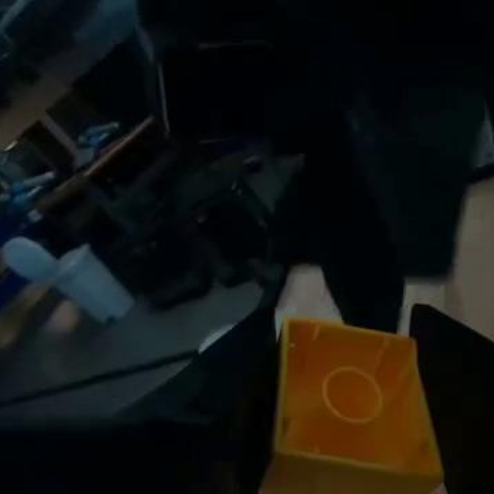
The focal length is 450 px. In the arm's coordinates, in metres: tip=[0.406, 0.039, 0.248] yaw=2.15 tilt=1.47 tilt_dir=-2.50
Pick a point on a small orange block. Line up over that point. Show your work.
Small orange block: at (353, 409)
Going straight down, the gripper lands: below the picture
Offset right in the picture ≈ -0.001 m
Offset up in the picture ≈ -0.027 m, after correcting for the viewing angle (in raw pixels, the point is above the landing spot)
Picture right, in the arm's axes = (cos(yaw), sin(yaw)) = (cos(2.15), sin(2.15)) = (-0.547, 0.837)
Picture up, in the arm's axes = (-sin(yaw), cos(yaw)) = (-0.837, -0.547)
Move = offset right · picture right + offset up · picture up = -0.001 · (-0.547, 0.837) + (-0.027) · (-0.837, -0.547) = (0.023, 0.014) m
Goal = tip + move = (0.406, 0.039) + (0.023, 0.014) = (0.429, 0.053) m
Length of the move = √(0.023² + 0.014²) = 0.027 m
Lined up already (within 0.02 m)? 0.027 ≥ 0.02, so no
